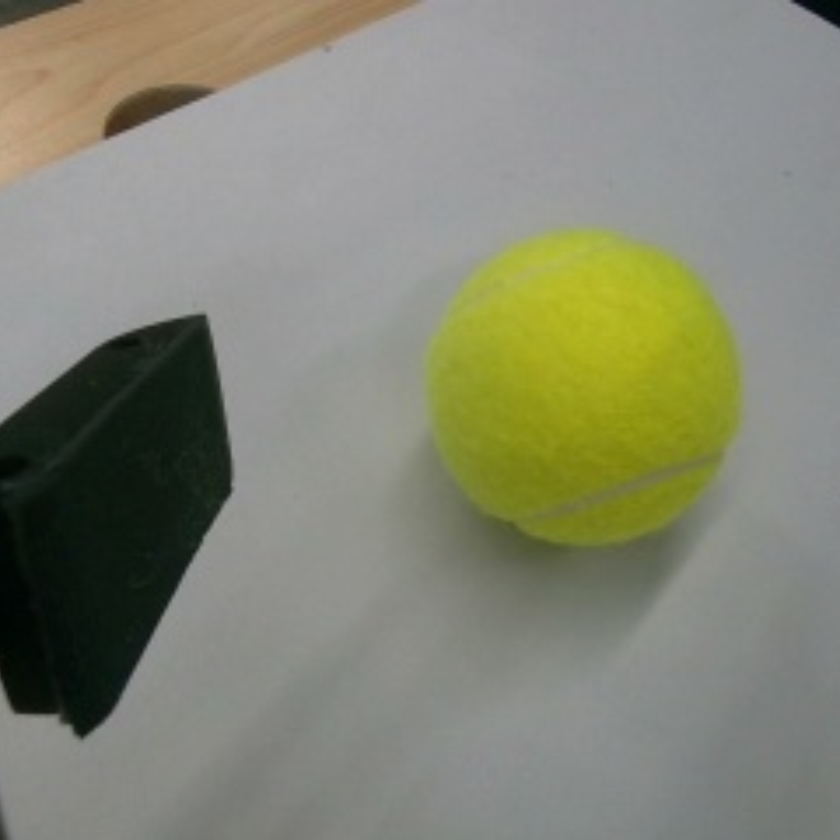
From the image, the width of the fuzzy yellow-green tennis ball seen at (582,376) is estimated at 6.0 cm.
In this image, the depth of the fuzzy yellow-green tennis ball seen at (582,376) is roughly 13.4 cm.
